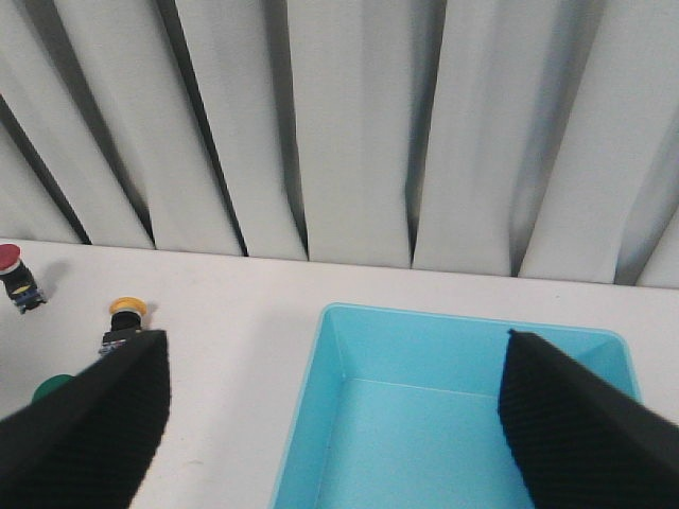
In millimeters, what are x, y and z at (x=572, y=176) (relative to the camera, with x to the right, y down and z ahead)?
(216, -60, 481)

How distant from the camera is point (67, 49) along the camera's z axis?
1.709 feet

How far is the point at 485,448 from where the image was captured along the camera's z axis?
0.456 meters

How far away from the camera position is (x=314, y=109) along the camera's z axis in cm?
47.1

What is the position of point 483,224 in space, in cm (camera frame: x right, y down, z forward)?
(15.6, -1.9, 55.5)

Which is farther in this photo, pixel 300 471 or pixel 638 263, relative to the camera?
pixel 638 263

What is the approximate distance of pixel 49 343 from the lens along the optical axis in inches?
22.67

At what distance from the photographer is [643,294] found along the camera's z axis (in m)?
0.570

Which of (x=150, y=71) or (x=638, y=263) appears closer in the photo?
(x=150, y=71)

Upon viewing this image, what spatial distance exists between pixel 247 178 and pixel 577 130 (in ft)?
1.032

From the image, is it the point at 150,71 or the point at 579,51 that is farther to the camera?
the point at 150,71

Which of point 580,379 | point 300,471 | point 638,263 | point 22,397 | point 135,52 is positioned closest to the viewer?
point 580,379

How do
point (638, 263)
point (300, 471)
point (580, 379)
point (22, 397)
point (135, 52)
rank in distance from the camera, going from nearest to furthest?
1. point (580, 379)
2. point (300, 471)
3. point (135, 52)
4. point (22, 397)
5. point (638, 263)

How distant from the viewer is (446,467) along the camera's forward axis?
0.446 m

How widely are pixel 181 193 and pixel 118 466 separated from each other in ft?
1.715

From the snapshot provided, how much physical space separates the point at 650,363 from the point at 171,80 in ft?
1.738

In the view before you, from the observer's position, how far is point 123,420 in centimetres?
9.3

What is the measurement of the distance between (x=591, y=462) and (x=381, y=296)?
51.8 cm

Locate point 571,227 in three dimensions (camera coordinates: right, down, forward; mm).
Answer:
(236, -15, 527)

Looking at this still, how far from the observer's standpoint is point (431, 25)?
1.403ft

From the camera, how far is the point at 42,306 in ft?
2.016

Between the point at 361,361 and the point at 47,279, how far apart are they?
41.6cm

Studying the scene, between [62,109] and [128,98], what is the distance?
8.6 cm
